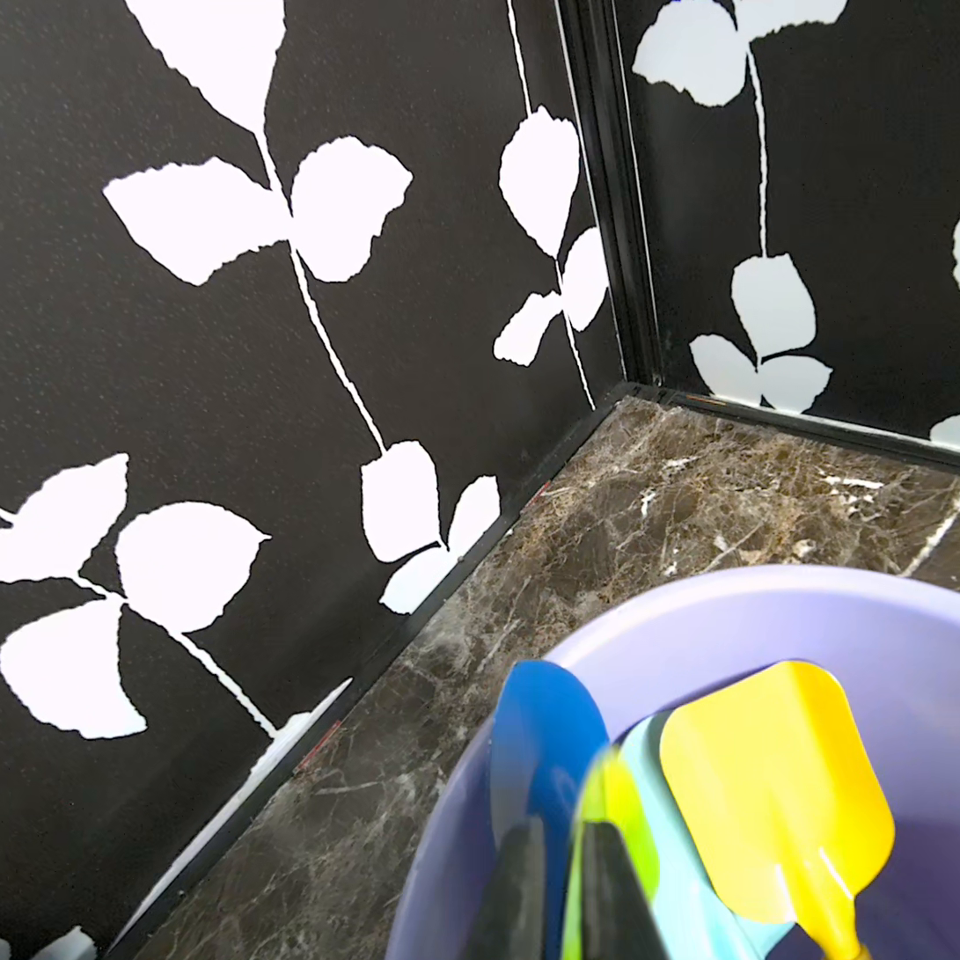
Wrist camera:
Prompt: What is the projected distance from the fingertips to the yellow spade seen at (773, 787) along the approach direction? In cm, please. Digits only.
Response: 7.5

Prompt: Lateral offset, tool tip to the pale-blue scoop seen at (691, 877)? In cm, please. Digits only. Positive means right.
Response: 4.3

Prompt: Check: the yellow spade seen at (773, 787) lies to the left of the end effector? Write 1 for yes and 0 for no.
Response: 0

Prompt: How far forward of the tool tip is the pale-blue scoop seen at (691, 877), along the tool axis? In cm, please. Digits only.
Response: 6.2

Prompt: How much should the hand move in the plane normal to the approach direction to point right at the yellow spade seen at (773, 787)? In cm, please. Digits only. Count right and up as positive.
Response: (7.1, -7.8)

